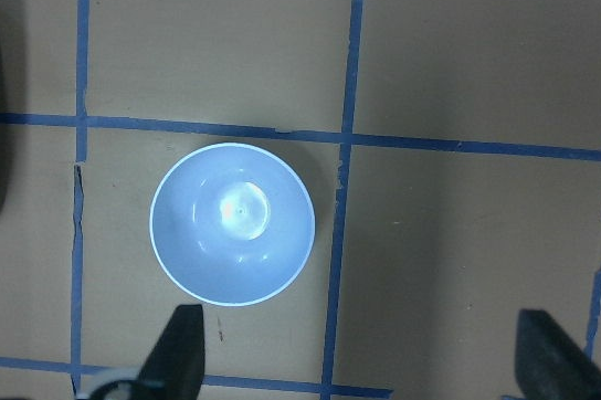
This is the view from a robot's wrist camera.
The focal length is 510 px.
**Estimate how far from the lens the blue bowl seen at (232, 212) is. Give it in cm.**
46.8

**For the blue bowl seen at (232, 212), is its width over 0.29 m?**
no

